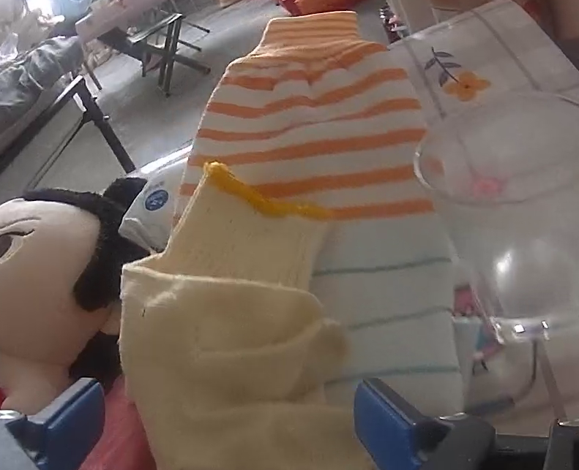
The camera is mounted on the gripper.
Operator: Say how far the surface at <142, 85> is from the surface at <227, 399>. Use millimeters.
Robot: Straight line: 2713 mm.
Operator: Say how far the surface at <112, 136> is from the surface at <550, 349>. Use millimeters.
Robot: Straight line: 1649 mm.
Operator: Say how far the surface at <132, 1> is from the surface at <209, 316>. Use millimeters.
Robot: Straight line: 2652 mm.
